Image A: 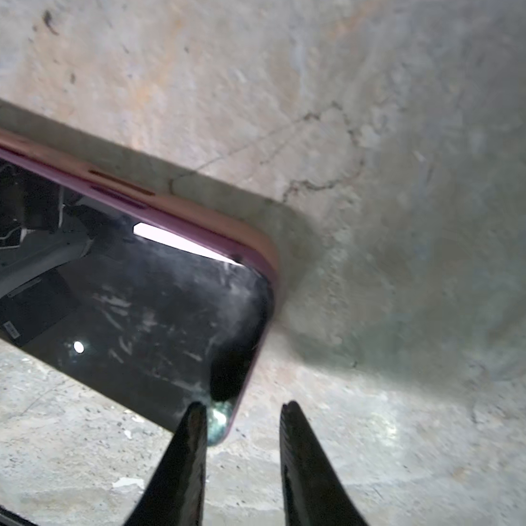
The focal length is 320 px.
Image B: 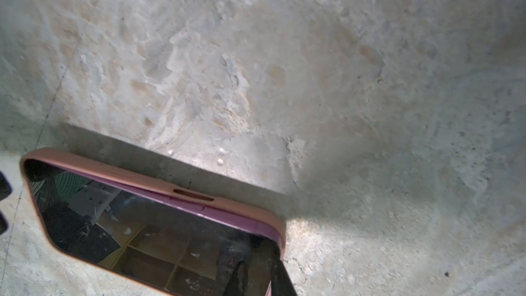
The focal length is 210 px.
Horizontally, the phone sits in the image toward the left.
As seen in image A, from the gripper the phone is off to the left.
